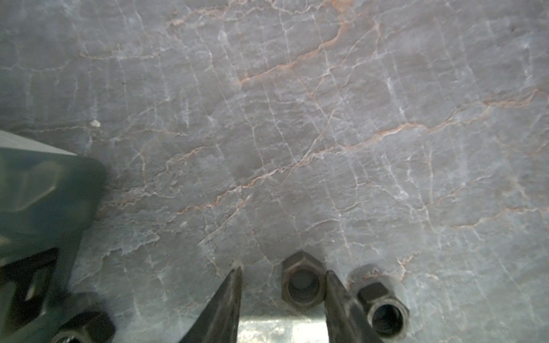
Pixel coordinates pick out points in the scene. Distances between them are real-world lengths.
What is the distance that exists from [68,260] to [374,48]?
0.598 ft

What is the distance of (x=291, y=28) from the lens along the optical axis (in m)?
0.102

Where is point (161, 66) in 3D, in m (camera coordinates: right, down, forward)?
(-0.063, -0.050, 0.100)

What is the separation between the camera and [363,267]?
0.100m

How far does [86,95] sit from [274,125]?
9.9cm

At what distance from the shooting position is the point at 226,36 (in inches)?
4.00

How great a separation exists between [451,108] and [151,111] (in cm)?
15.9

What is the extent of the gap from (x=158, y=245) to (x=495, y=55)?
20.3 centimetres

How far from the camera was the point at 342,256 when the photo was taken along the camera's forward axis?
0.100m

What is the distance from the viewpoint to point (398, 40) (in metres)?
0.103

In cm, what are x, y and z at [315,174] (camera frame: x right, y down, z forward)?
(1.8, 0.2, 10.1)

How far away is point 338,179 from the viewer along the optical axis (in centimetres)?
10.1

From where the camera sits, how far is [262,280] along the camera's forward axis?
99mm

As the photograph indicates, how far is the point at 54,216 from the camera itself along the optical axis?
0.077 meters

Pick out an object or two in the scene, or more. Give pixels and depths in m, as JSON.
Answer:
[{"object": "black hex nut", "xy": [303, 286], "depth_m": 0.097}]
